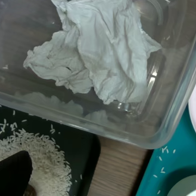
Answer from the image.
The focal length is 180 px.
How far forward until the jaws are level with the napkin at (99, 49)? Around 141 millimetres
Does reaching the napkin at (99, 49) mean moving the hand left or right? Left
